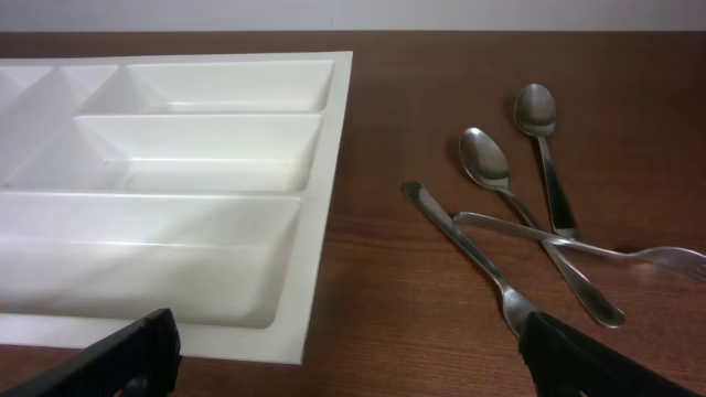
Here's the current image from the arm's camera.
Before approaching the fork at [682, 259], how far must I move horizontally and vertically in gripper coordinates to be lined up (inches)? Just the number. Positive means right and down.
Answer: +9.1, +2.8
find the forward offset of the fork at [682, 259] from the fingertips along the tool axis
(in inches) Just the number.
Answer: 5.4
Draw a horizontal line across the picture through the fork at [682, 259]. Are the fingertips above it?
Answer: no
